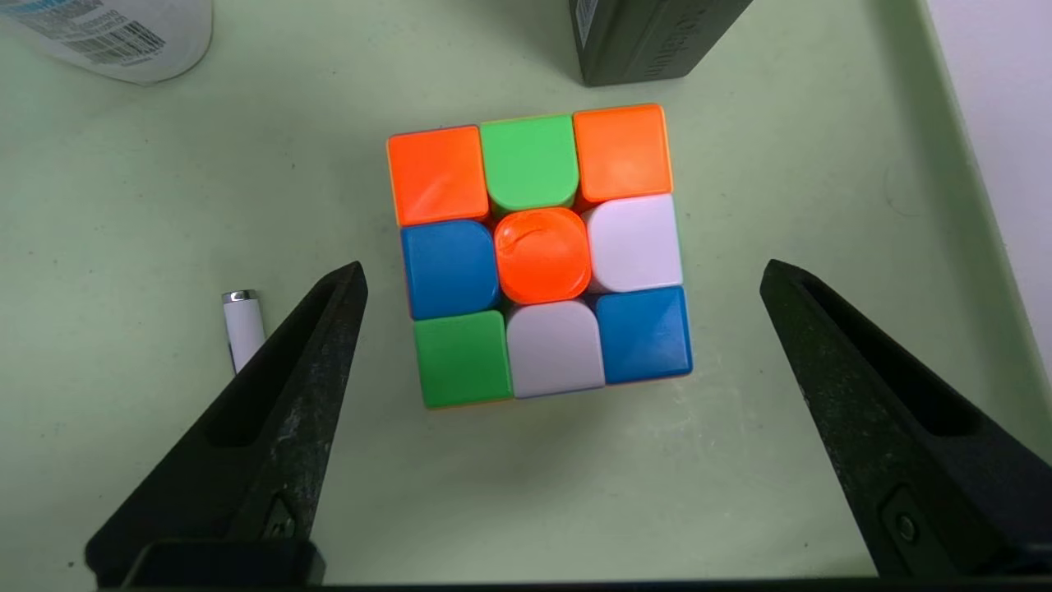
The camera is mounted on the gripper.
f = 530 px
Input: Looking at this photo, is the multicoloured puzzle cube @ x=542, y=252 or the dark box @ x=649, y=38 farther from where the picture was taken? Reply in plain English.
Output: Of the multicoloured puzzle cube @ x=542, y=252 and the dark box @ x=649, y=38, the one with the larger depth is the dark box.
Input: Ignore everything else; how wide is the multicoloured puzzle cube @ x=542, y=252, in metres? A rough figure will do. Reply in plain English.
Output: The physical width of the multicoloured puzzle cube @ x=542, y=252 comes out to 0.05 metres.
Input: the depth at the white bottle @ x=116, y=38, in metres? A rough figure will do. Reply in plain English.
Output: The white bottle @ x=116, y=38 appears at a camera distance of 0.13 metres.
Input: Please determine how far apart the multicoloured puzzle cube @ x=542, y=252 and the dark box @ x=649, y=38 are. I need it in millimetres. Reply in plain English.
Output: The real-world distance between the multicoloured puzzle cube @ x=542, y=252 and the dark box @ x=649, y=38 is approximately 66 millimetres.
